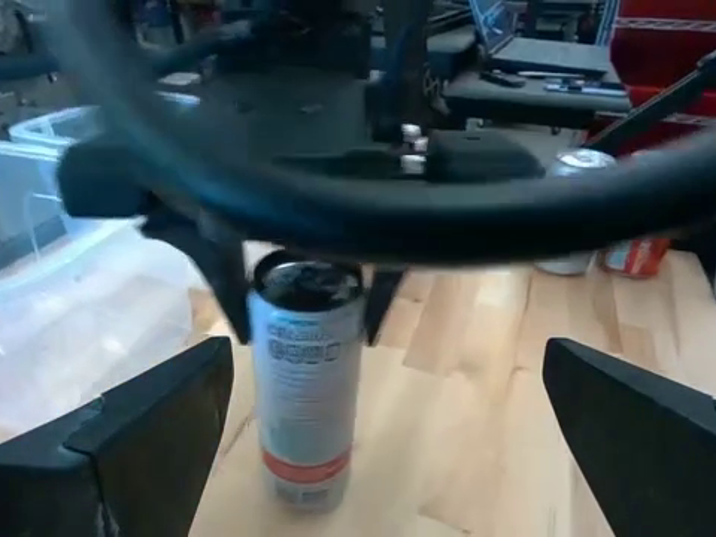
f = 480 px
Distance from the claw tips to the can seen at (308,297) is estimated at eleven centimetres.
